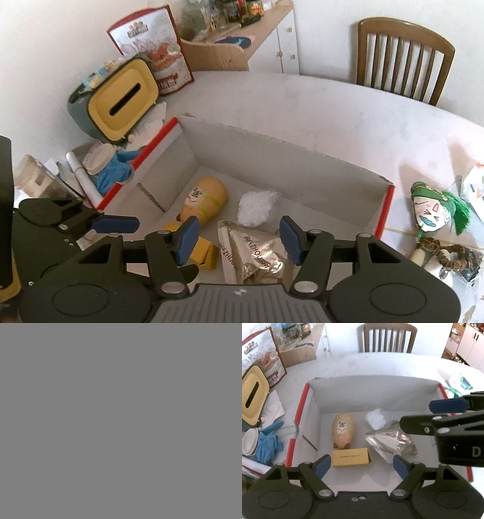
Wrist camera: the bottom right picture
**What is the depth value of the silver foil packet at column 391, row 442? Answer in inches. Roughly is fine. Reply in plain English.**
The distance between the lens and the silver foil packet at column 391, row 442 is 8 inches.

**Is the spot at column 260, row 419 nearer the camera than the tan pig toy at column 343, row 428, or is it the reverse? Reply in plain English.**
The nearer to the camera, of the spot at column 260, row 419 and the tan pig toy at column 343, row 428, is the tan pig toy at column 343, row 428.

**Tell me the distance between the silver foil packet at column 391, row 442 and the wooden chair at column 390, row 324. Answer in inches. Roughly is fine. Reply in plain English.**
In the real scene, the silver foil packet at column 391, row 442 and the wooden chair at column 390, row 324 are separated by 36 inches, point to point.

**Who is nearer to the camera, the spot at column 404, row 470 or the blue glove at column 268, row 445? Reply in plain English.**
For the spot at column 404, row 470 versus the blue glove at column 268, row 445, closer to the camera is the spot at column 404, row 470.

